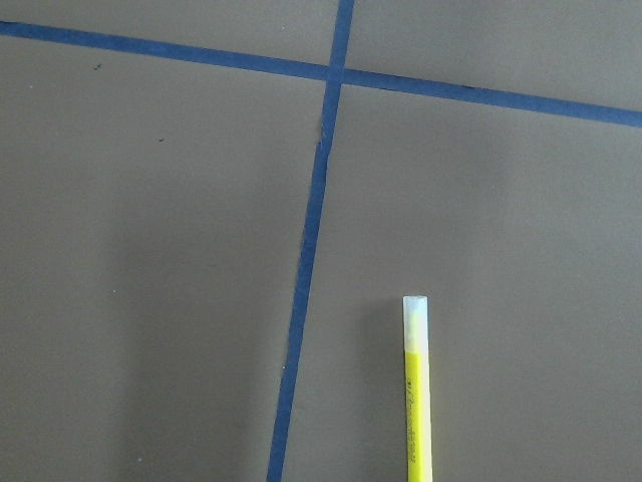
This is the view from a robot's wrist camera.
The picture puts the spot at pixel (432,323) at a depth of twelve inches.
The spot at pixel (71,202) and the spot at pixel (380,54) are nine inches apart.
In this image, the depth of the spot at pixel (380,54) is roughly twelve inches.
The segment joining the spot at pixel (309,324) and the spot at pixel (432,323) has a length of three inches.
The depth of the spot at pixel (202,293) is twelve inches.
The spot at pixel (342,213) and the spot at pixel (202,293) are four inches apart.
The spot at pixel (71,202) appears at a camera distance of twelve inches.
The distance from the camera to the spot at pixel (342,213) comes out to twelve inches.
